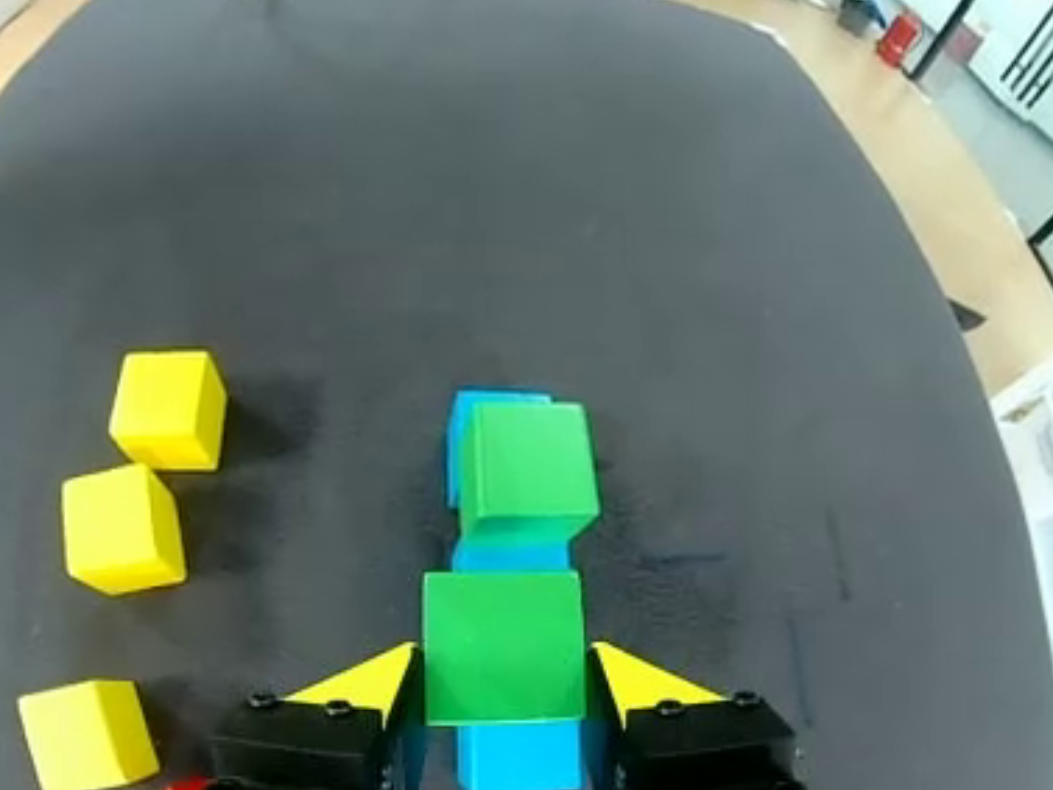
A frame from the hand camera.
<question>would the green cube at pixel [504, 640] be more than 1.7 in across
Options: Yes | No</question>
<answer>No</answer>
<question>Find the depth of the green cube at pixel [504, 640].
Options: 10.4 in | 16.5 in | 4.1 in | 6.5 in</question>
<answer>4.1 in</answer>
<question>Can you tell how far the yellow cube at pixel [90, 743] is from the camera?
Options: 7.4 in | 4.3 in</question>
<answer>4.3 in</answer>
